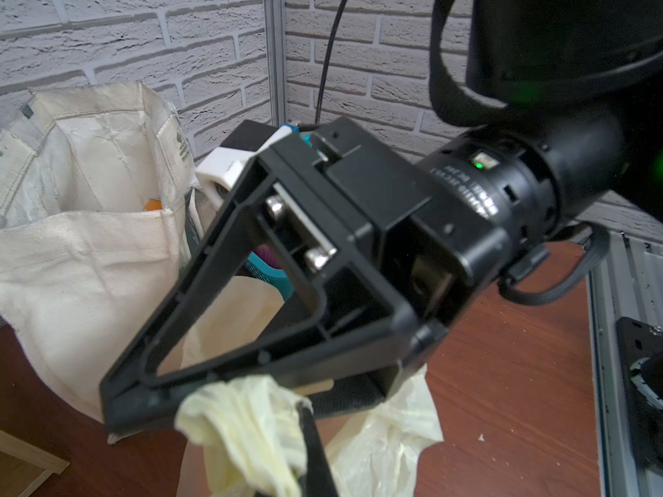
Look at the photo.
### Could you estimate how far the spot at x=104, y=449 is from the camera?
273 mm

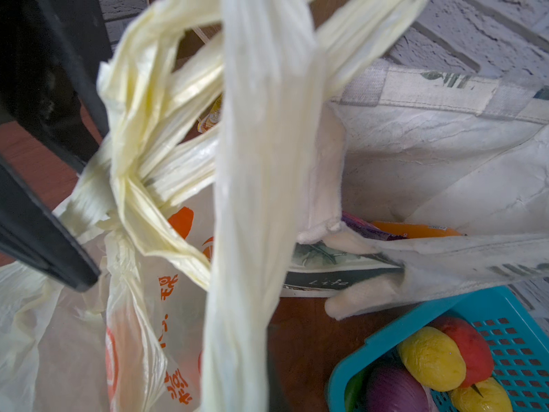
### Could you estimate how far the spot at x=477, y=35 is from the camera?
330 mm

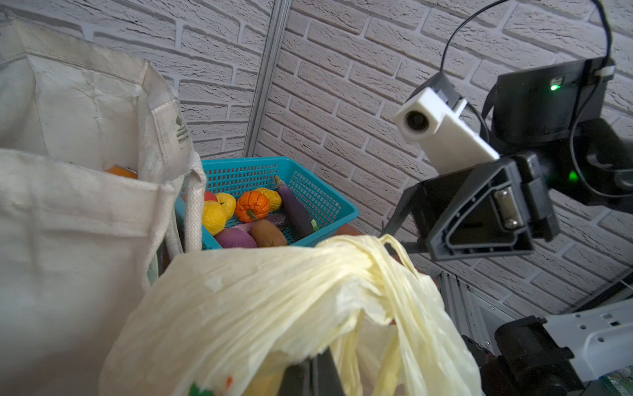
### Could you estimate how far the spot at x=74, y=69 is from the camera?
271 mm

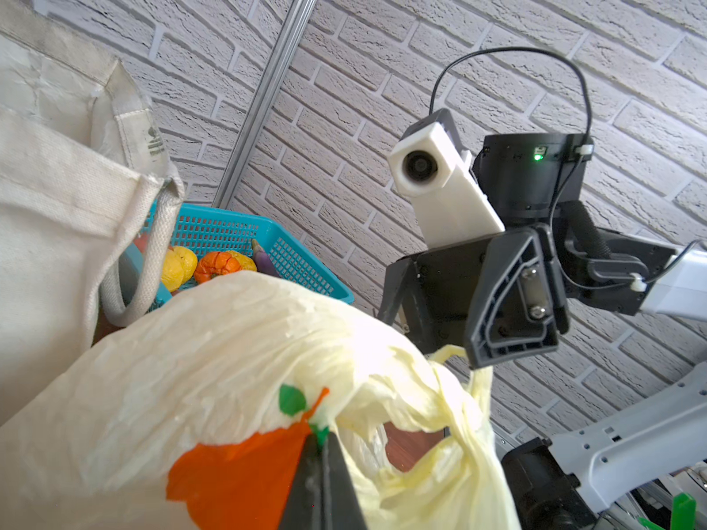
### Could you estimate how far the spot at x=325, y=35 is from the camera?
674 mm

